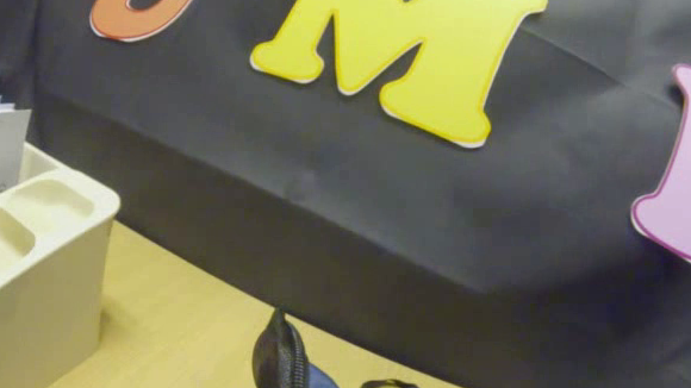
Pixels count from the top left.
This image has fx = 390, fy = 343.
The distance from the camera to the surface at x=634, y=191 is 395 mm.
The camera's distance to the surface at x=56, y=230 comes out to 265 mm.
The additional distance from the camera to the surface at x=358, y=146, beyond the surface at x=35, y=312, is 295 mm.
